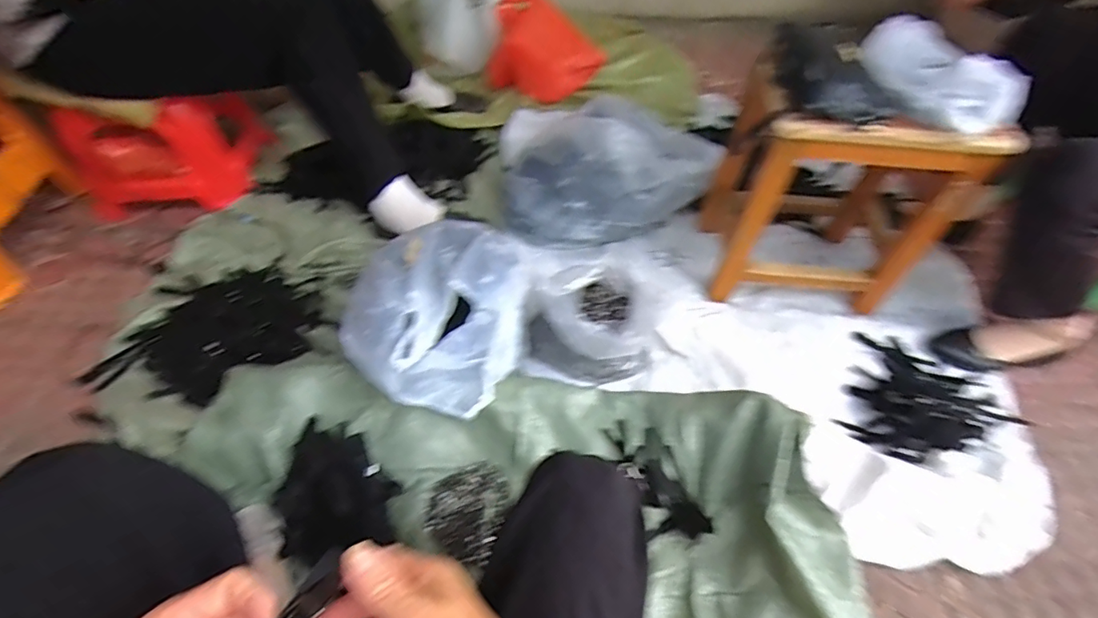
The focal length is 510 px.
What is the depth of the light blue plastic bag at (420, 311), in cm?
82.8
